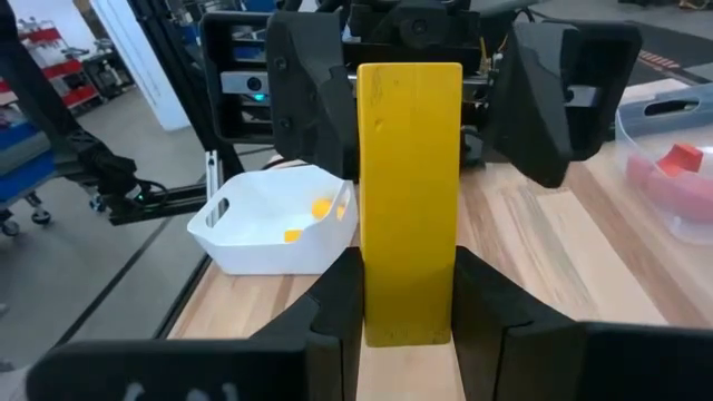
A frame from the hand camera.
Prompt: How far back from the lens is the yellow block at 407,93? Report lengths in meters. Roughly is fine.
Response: roughly 0.09 meters

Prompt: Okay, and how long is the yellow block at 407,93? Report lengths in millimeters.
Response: roughly 72 millimeters

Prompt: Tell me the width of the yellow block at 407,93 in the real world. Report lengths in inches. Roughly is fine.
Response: roughly 1 inch

